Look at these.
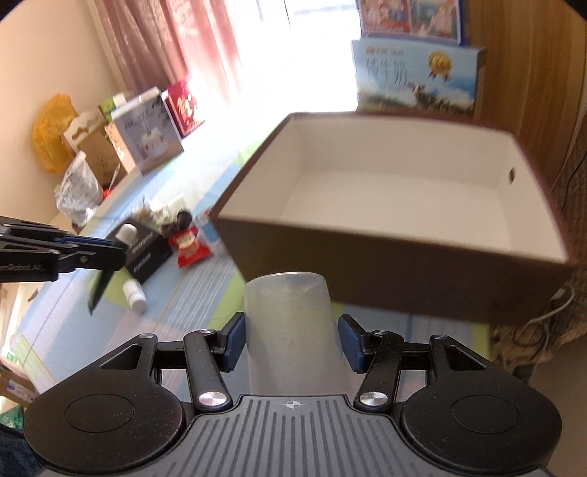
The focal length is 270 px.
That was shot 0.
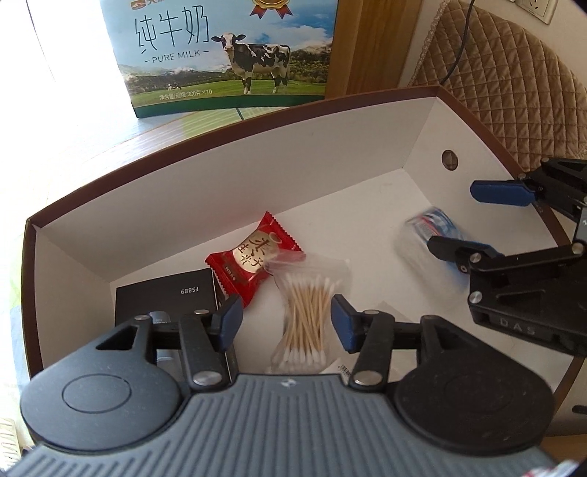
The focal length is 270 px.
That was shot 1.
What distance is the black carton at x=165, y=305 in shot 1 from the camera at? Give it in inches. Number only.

6.6

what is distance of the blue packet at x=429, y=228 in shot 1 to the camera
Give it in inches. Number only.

8.7

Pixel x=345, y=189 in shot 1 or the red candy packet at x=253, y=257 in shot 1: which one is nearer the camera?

red candy packet at x=253, y=257 in shot 1

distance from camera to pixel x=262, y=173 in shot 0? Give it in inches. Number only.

13.3

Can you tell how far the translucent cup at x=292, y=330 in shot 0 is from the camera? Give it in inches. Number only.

4.8

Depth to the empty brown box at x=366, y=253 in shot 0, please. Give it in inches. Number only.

8.4

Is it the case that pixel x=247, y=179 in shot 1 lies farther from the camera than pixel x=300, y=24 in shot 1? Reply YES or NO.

NO

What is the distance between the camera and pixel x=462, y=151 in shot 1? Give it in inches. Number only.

7.9

